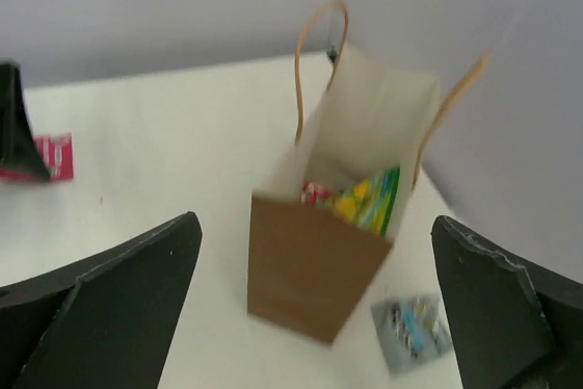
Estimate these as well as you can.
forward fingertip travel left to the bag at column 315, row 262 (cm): 8.4
